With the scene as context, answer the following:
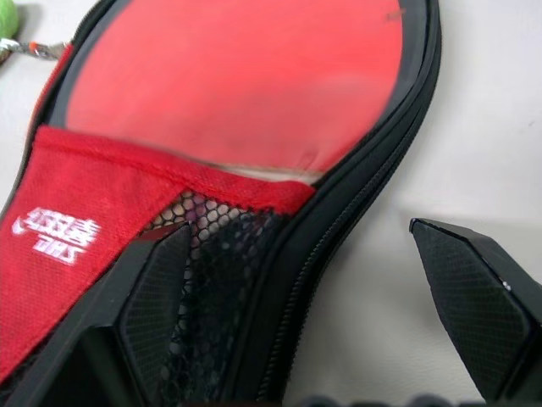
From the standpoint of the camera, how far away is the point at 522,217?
0.103 m

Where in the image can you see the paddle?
[238, 85]

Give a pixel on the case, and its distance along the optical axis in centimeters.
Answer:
[356,213], 10.7 centimeters

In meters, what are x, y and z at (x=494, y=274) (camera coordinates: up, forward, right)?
(-0.014, 0.067, 0.046)

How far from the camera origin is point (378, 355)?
9.8 cm

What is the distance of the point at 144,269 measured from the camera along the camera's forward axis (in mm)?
69

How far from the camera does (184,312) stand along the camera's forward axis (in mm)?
96

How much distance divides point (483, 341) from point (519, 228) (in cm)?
5.0

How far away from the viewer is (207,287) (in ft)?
0.318

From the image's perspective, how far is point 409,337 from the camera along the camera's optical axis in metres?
0.098

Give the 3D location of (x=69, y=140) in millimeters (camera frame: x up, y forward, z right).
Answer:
(26, 135, -80)

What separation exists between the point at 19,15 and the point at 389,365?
0.314 m

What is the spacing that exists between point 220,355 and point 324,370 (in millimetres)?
33

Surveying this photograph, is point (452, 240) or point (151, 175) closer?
point (452, 240)

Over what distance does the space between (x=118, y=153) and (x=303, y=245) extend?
0.079 m

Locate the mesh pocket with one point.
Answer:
(221,255)

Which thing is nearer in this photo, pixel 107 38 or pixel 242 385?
pixel 242 385

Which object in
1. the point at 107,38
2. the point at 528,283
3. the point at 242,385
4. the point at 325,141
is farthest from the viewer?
the point at 107,38

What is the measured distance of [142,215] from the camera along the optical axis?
11.3cm

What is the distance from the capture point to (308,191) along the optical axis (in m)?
0.103
